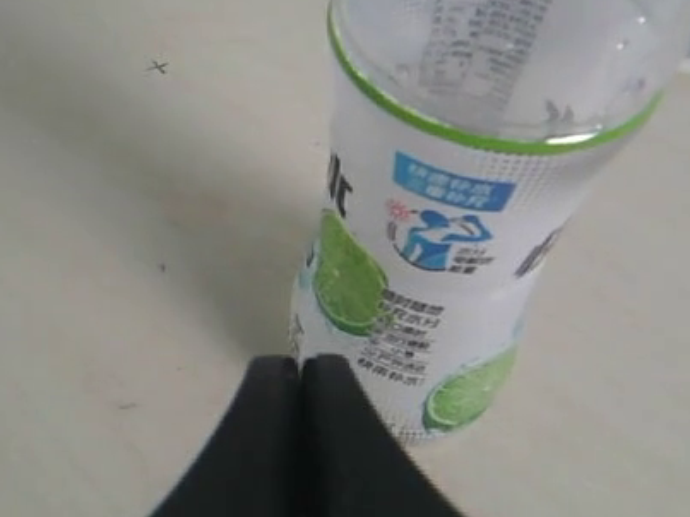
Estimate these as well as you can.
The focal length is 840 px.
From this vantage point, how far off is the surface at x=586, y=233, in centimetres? 32.3
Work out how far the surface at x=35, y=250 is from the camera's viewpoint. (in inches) 11.5
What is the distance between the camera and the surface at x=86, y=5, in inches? 14.5
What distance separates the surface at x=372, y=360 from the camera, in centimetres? 22.7
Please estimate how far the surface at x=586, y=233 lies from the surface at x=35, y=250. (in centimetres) 20.1
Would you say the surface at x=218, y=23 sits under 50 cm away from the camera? yes
